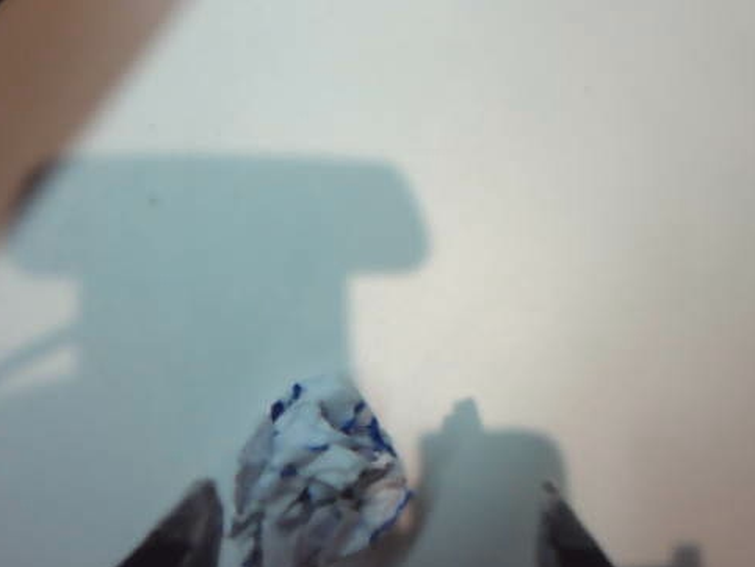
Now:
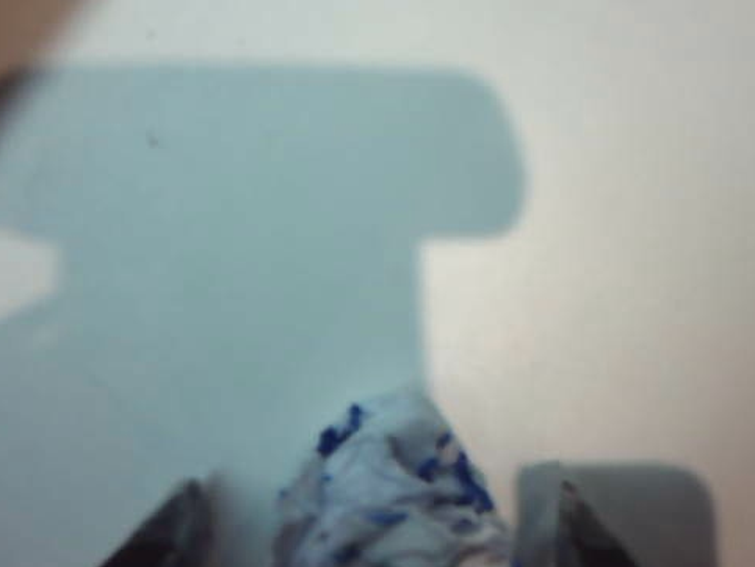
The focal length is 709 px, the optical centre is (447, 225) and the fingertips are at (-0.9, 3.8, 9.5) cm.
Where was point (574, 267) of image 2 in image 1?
[462, 293]
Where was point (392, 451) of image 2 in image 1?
[322, 413]
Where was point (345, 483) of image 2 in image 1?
[288, 434]
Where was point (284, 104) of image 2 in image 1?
[249, 182]
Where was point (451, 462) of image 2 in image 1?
[366, 424]
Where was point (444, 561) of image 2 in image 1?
[354, 475]
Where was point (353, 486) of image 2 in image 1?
[294, 437]
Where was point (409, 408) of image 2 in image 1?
[334, 382]
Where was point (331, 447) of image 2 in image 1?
[279, 413]
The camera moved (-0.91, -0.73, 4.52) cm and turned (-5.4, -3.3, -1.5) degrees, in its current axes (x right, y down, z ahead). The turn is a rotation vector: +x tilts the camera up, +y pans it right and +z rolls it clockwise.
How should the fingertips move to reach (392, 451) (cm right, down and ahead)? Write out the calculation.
Match in image 1: (322, 413)
Lens distortion: small
With the camera's turn undone = (322, 413) rotated by (5.4, 3.3, 1.5) degrees = (362, 339)
Shift in y = 339 - 451 = -112 px
Pixels from centre = 339 - 225 = 114 px
Depth = (focal length * move down - pixels from centre * move ahead) / shift = (709 * (-0.73) - 114 * 4.52) / (-112) = (-517.57 - 515.28) / (-112) = -1032.85 / (-112) = 9.2 cm
Right of the camera = (x - centre x) * depth / focal length = (392 - 447) * 9.2 / 709 = -0.7 cm
Down from the camera = (y - centre y) * depth / focal length = (451 - 225) * 9.2 / 709 = 2.9 cm
Offset = (right, down, depth) - fingertips = (-0.7, 2.9, 9.2) - (-0.9, 3.8, 9.5) = (0.2, -0.9, -0.3) cm
If I closed now, would that point be between the fingertips? yes
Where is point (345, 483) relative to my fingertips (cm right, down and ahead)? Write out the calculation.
Match in image 1: (288, 434)
Lens distortion: small
With the camera's turn undone = (288, 434) rotated by (5.4, 3.3, 1.5) degrees = (329, 358)
Shift in y = 358 - 483 = -125 px
Pixels from centre = 358 - 225 = 133 px
Depth = (focal length * move down - pixels from centre * move ahead) / shift = (709 * (-0.73) - 133 * 4.52) / (-125) = (-517.57 - 601.16) / (-125) = -1118.73 / (-125) = 8.9 cm
Right of the camera = (x - centre x) * depth / focal length = (345 - 447) * 8.9 / 709 = -1.3 cm
Down from the camera = (y - centre y) * depth / focal length = (483 - 225) * 8.9 / 709 = 3.2 cm
Offset = (right, down, depth) - fingertips = (-1.3, 3.2, 8.9) - (-0.9, 3.8, 9.5) = (-0.4, -0.6, -0.6) cm
If I closed now, would that point be between the fingertips? yes
